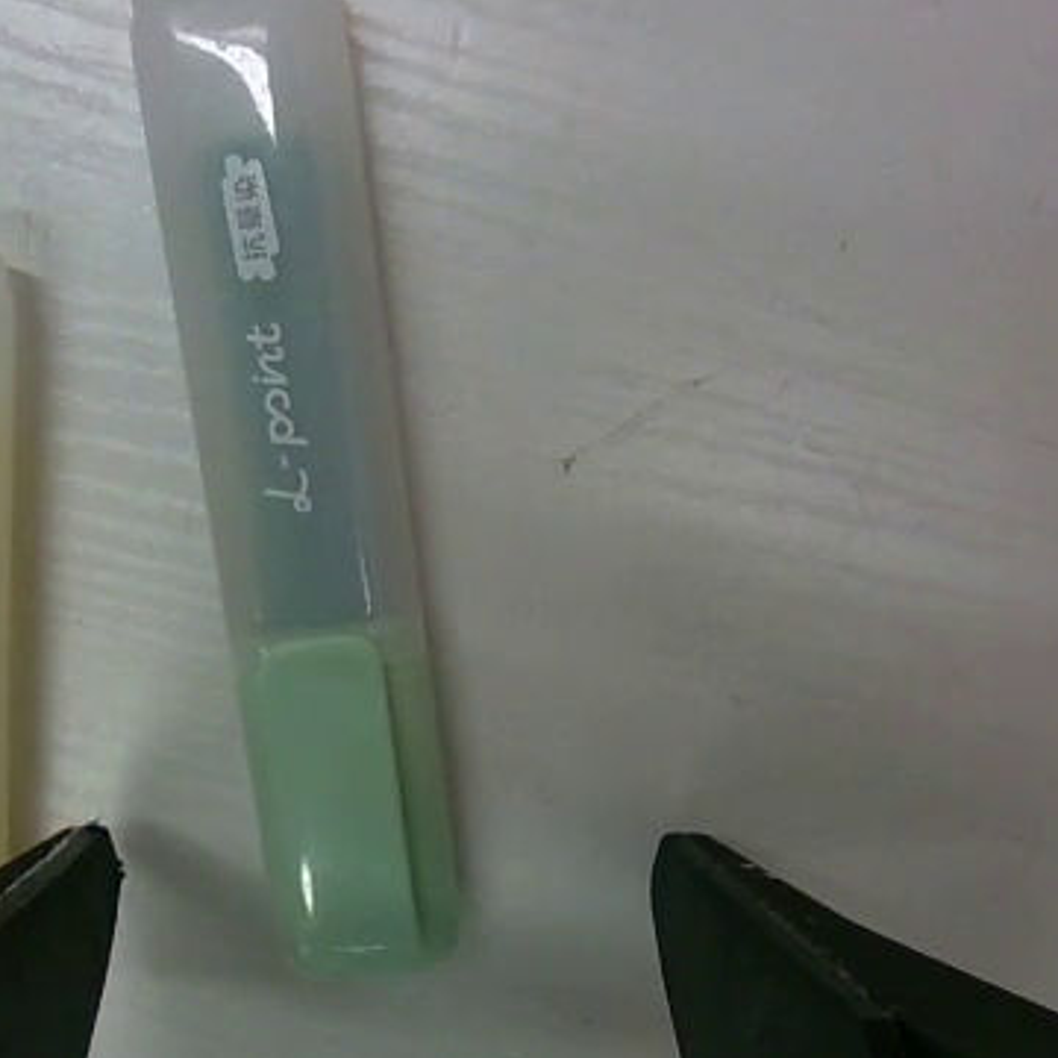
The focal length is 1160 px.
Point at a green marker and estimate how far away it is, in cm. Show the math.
Pixel: (248, 74)
Endpoints: (205, 491), (400, 463)
Apparent span = sqrt((400 - 205)**2 + (491 - 463)**2) = 197 px
Physical span ~ 2.4 cm
Depth = focal length * physical span / apparent span = 1160 * 2.4 / 197 = 14.1 cm
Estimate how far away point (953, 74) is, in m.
0.126
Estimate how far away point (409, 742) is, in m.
0.142
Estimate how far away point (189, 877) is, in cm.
15.7
